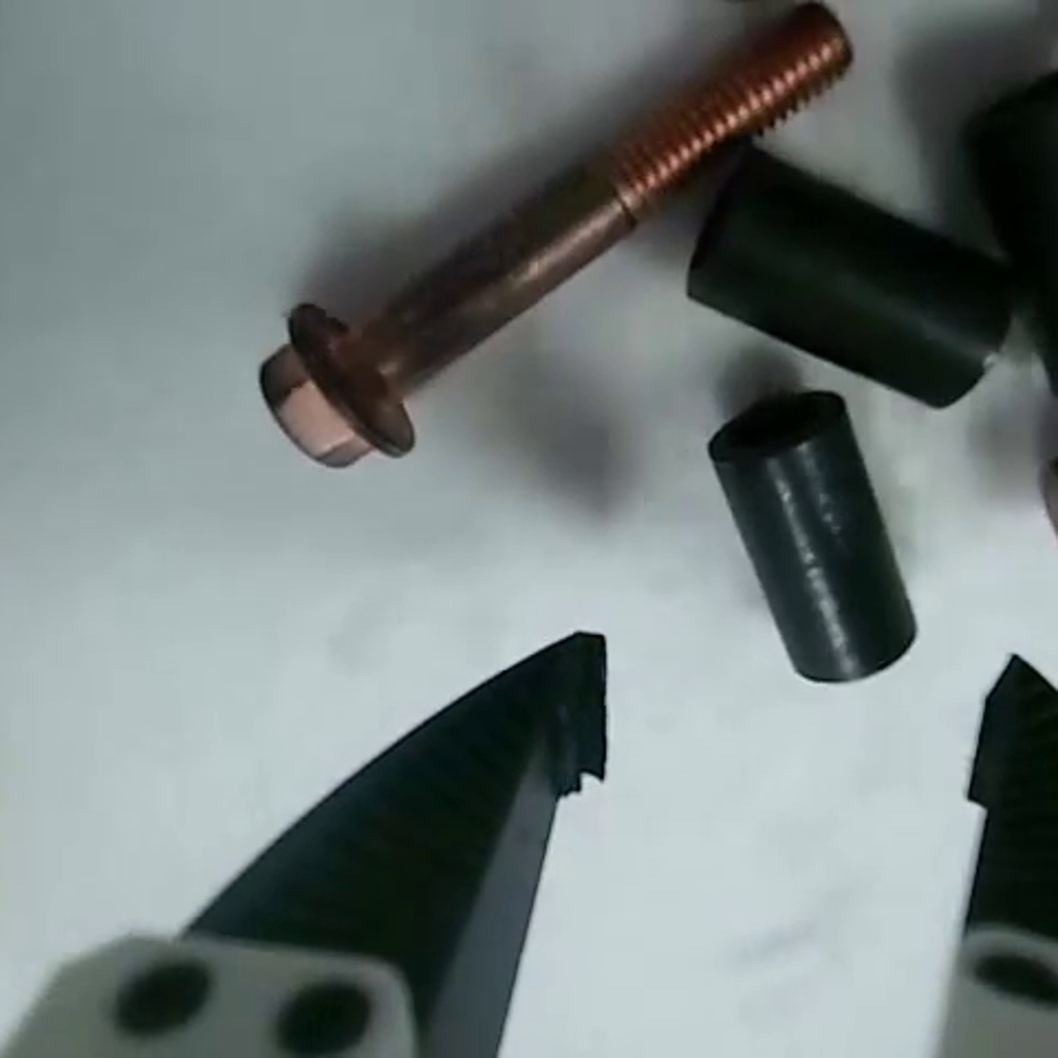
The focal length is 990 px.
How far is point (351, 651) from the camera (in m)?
0.141
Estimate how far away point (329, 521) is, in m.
0.133
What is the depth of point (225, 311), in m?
0.122
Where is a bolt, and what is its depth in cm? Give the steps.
Location: (536, 232)
Edges: (280, 422), (793, 111)
Size in pixels = √((793 - 280)² + (422 - 111)²) = 600 px
True size ≈ 6.7 cm
Distance from the camera = focal length × true size / size in pixels = 990 × 6.7 / 600 = 11.1 cm
